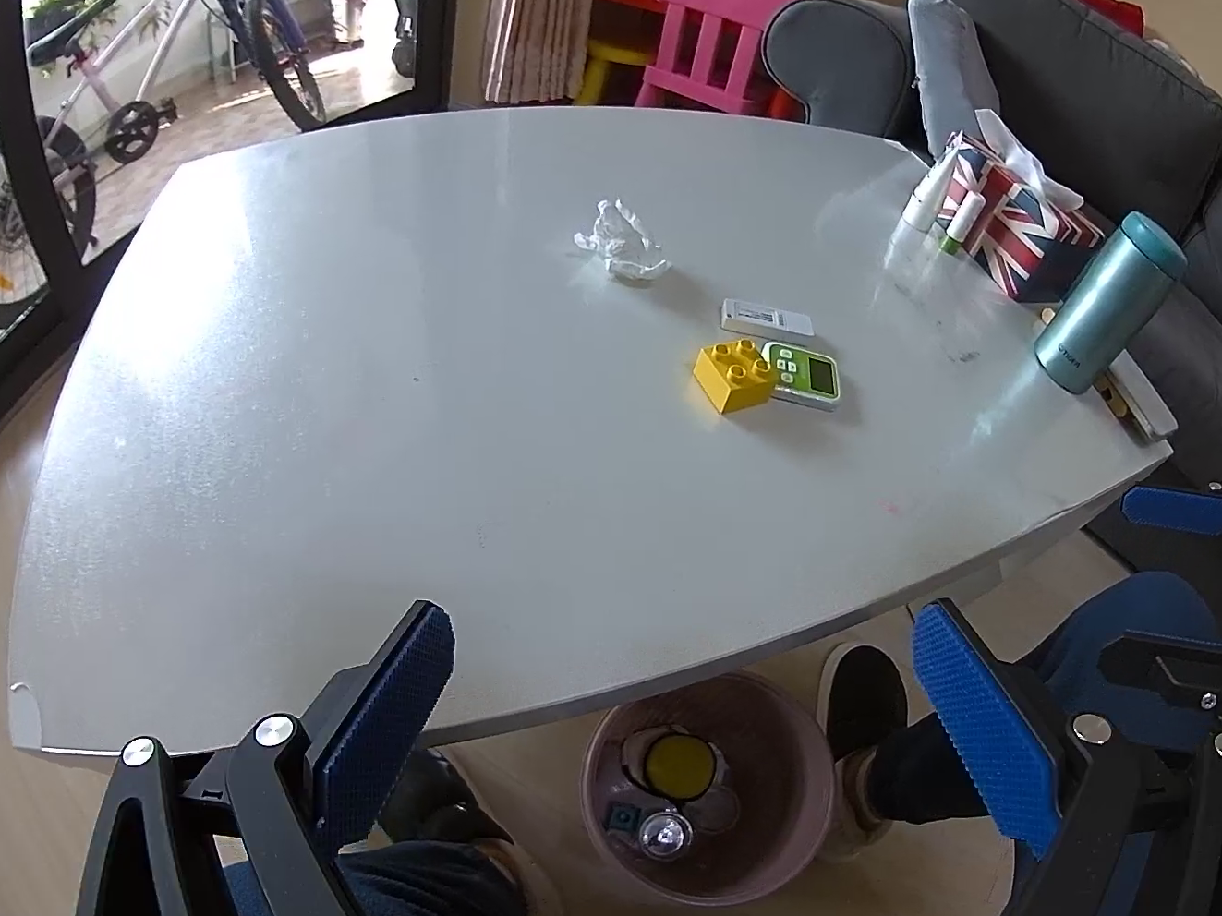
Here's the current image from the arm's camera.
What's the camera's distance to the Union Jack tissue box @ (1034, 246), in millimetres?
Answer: It's 423mm away.
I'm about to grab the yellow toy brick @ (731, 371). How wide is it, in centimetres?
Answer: 3.5cm wide.
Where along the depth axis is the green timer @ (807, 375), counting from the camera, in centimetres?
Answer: Close to 31.6cm.
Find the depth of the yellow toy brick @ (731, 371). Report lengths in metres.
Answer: Estimated at 0.282m.
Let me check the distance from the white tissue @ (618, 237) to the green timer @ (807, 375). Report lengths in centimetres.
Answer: Best guess: 14.1cm.
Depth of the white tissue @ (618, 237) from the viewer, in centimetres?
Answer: The white tissue @ (618, 237) sits about 32.6cm away.
